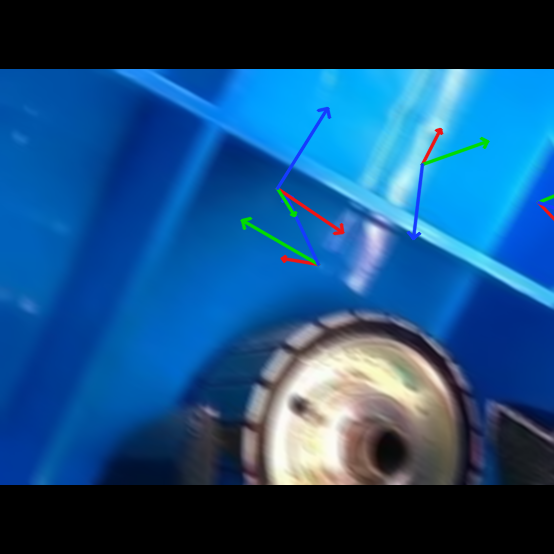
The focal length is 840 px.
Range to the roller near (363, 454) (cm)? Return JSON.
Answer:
{"value_cm": 11.6}
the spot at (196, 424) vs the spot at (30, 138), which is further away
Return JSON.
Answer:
{"value": "spot at (30, 138)"}
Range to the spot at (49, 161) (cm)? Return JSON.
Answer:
{"value_cm": 11.6}
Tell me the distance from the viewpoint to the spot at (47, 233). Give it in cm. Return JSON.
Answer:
{"value_cm": 11.8}
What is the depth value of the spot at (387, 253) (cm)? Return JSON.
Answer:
{"value_cm": 13.4}
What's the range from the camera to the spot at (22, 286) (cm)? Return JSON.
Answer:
{"value_cm": 11.9}
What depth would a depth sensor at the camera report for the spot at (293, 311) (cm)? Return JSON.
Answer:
{"value_cm": 13.2}
